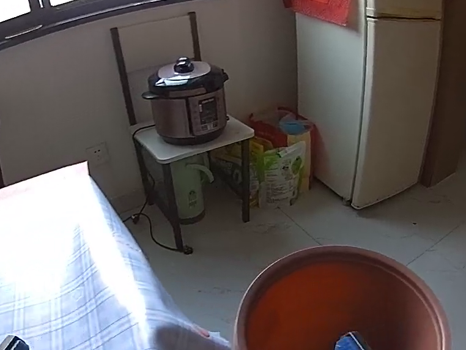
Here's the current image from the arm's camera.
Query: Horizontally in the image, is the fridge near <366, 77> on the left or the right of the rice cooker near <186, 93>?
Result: Right
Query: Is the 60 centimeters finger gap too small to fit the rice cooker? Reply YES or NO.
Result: NO
